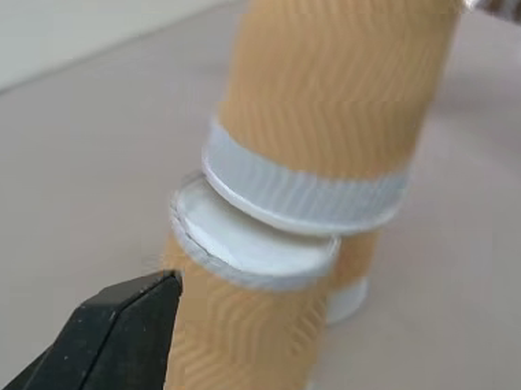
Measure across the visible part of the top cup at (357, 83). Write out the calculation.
Physical size: about 5.9 cm
Edges: (234, 46), (428, 105)
Size in the image = sqrt((428 - 234)^2 + (105 - 46)^2) = 203 px
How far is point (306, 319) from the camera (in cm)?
17.7
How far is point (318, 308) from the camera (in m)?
0.181
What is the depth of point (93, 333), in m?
0.071
